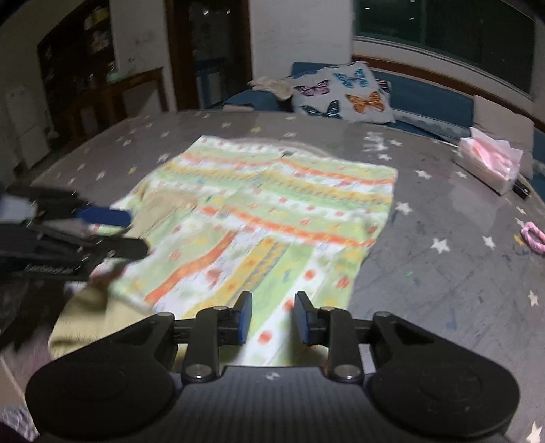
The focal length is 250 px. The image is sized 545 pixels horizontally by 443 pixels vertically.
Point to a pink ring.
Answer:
[533, 237]

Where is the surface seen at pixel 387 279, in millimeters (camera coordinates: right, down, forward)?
(101, 38, 204)

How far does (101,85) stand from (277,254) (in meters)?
2.742

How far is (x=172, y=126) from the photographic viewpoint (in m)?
0.547

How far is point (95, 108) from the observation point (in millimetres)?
2956

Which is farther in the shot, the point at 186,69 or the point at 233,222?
the point at 186,69

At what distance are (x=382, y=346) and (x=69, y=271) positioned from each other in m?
0.179

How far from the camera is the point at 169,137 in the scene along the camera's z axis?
490 millimetres

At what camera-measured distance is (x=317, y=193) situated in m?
0.306

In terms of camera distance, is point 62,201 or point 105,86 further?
point 105,86

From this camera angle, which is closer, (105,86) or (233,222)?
(233,222)

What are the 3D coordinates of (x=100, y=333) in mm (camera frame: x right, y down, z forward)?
(-135, 76, 155)

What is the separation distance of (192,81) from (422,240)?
2.738 m

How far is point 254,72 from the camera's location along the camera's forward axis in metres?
1.786

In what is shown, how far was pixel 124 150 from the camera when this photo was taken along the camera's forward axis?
46.6 centimetres

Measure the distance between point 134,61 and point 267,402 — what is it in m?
3.057

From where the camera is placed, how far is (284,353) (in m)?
0.153

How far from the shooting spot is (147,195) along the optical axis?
0.310 meters

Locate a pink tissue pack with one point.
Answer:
[491,164]
